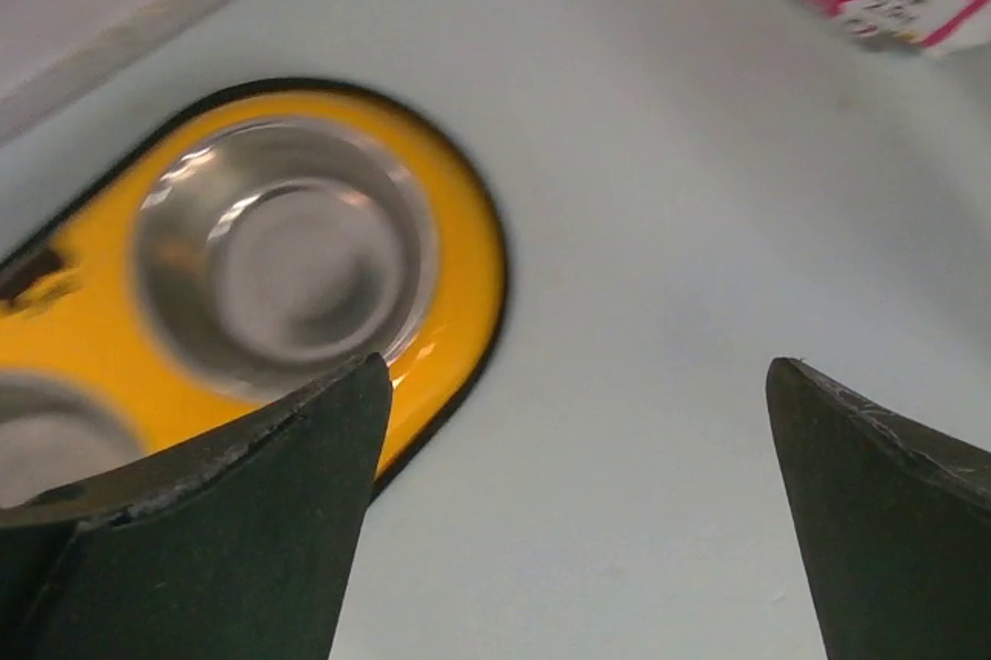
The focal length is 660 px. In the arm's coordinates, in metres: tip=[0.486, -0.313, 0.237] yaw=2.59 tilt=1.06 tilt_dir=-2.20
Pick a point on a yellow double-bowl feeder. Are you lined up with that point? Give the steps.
Yellow double-bowl feeder: at (280, 245)
Going straight down, the gripper lands at: (518, 390)
Gap right in the picture ~ -0.129 m
Gap up in the picture ~ 0.077 m
Picture right, in the arm's axes = (cos(yaw), sin(yaw)) = (cos(2.59), sin(2.59)) = (-0.852, 0.524)
Picture up, in the arm's axes = (-sin(yaw), cos(yaw)) = (-0.524, -0.852)
Move = gap right * picture right + gap up * picture up = -0.129 * (-0.852, 0.524) + 0.077 * (-0.524, -0.852) = (0.070, -0.133) m
New position = tip + move = (0.486, -0.313) + (0.070, -0.133) = (0.556, -0.446) m
Length of the move = sqrt(0.070**2 + (-0.133)**2) = 0.150 m
Lined up (within 0.02 m)? 0.150 >= 0.02, so no
